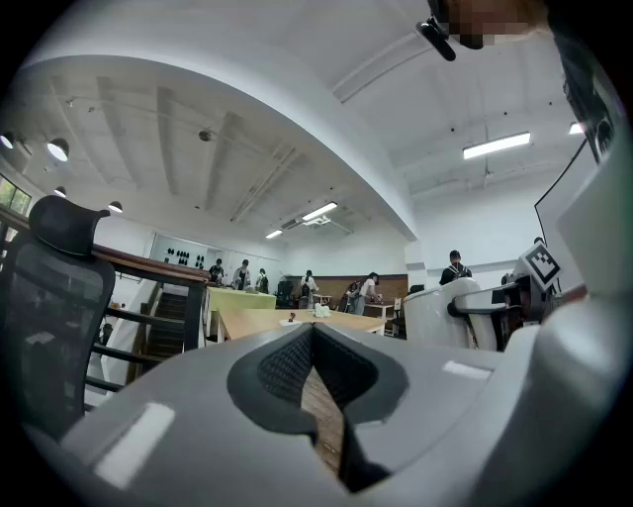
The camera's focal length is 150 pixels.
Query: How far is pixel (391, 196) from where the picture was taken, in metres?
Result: About 2.131 metres.
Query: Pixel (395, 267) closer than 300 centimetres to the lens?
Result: No.
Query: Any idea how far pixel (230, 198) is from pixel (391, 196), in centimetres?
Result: About 511.9 centimetres.
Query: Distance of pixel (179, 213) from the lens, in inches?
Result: About 190.3 inches.
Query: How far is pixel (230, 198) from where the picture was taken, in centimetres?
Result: About 484.4 centimetres.
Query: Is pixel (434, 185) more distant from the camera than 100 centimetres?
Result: Yes.
